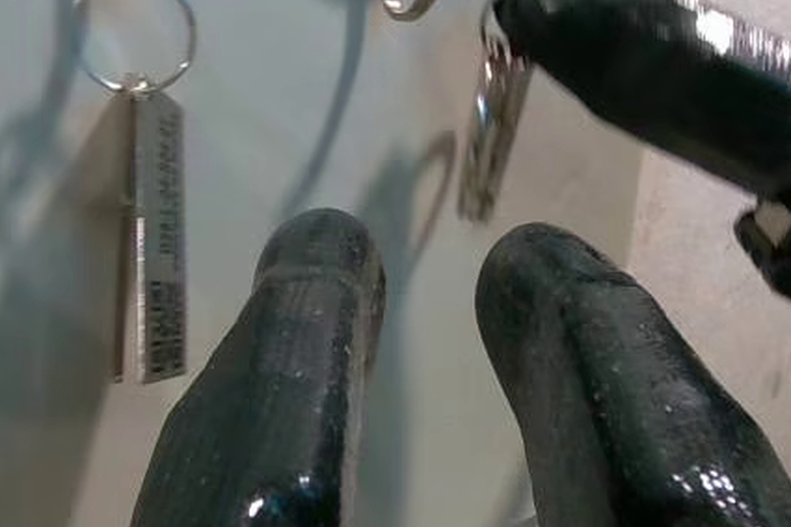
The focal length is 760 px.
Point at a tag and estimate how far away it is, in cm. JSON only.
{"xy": [155, 179], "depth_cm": 12.7}
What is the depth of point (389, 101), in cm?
17.8
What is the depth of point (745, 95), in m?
0.150
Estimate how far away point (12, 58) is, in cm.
12.1
